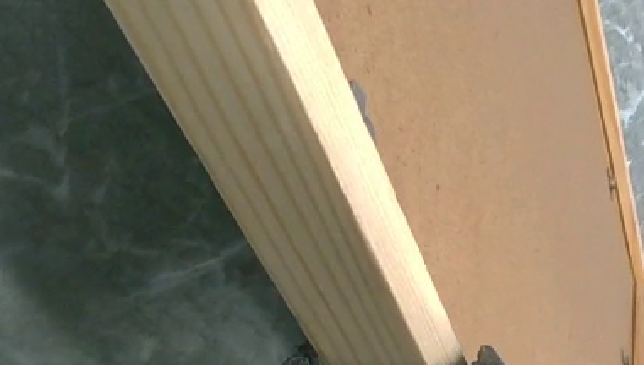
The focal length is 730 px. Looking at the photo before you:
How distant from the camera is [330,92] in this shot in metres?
0.106

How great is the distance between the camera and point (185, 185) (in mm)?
271

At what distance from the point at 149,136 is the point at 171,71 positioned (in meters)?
0.158

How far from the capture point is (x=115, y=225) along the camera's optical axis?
25.6 centimetres

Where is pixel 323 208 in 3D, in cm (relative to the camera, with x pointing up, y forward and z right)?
(-0.4, 11.1, 0.1)

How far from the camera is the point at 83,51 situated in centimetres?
24.4

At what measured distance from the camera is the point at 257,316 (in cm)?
29.8

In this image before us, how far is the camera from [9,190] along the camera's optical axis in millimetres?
234

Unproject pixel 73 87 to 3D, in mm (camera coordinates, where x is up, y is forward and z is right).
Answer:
(28, 243, -75)

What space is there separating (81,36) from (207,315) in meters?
0.106

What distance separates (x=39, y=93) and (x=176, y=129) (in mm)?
46

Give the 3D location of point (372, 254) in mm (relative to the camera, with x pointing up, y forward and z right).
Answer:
(-11, 113, 8)

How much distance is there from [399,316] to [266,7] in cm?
5.3

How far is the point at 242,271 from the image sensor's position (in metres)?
0.291

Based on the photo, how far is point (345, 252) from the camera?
0.114 meters

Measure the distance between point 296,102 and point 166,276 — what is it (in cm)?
18.1

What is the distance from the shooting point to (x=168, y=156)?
26.6 cm
